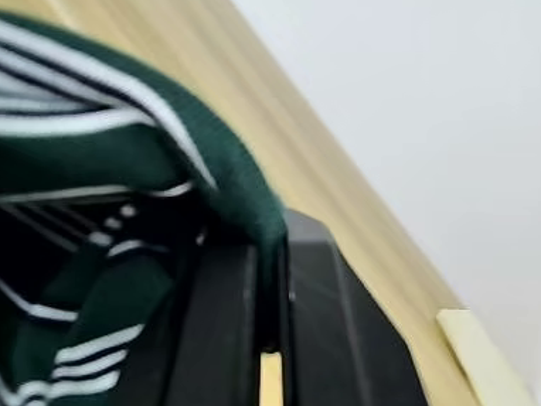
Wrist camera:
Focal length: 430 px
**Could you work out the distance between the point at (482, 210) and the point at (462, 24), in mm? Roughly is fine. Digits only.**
242

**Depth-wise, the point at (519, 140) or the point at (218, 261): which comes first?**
point at (218, 261)

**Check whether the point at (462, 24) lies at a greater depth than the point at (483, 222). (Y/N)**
N

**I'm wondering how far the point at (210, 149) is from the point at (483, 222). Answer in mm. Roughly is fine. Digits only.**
623

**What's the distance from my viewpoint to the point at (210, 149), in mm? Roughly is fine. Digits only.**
71

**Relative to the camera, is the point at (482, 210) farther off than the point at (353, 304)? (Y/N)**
Y

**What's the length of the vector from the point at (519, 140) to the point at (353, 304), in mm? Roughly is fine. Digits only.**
585

